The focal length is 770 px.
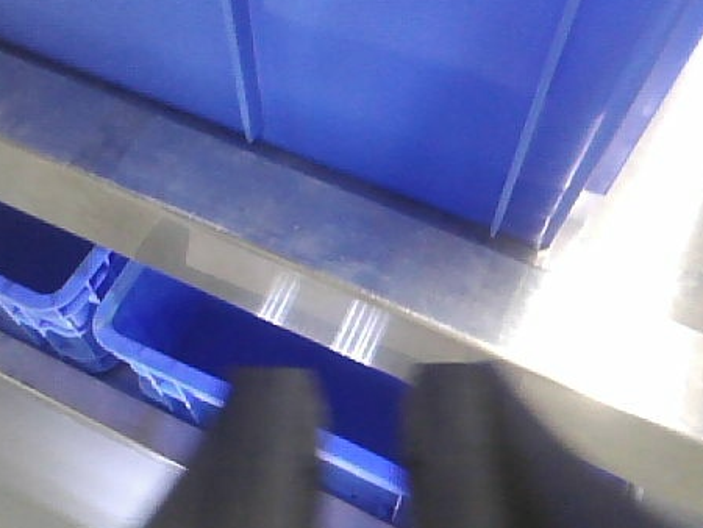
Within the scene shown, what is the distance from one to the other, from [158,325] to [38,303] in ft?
0.341

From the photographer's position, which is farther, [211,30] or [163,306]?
[163,306]

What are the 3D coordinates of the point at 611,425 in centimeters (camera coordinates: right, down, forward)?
(8.4, 5.2, 25.5)

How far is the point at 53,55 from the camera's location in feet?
1.064

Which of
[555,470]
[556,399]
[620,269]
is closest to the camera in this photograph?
[555,470]

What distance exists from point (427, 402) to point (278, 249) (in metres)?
0.173

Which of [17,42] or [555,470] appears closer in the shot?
[555,470]

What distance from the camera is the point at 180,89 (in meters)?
0.302

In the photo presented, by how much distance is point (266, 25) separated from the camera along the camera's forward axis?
25.1cm

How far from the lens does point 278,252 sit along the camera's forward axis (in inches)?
10.71

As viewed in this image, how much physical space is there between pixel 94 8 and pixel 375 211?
130 mm

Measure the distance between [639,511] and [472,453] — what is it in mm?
22

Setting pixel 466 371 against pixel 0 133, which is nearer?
pixel 466 371

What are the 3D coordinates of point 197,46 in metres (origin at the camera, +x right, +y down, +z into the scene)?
(-0.055, -0.078, 0.275)

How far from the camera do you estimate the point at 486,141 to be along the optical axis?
25.0cm

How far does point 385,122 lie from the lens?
0.867 feet

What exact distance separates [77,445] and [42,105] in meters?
0.909

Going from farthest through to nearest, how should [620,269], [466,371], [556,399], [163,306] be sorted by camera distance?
[163,306] → [620,269] → [556,399] → [466,371]

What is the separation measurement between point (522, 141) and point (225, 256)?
0.388ft

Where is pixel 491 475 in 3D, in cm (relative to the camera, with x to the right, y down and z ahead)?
(1.6, 2.5, 9.3)

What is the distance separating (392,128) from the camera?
0.266m

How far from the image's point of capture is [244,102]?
0.921 ft

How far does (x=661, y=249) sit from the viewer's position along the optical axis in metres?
0.294
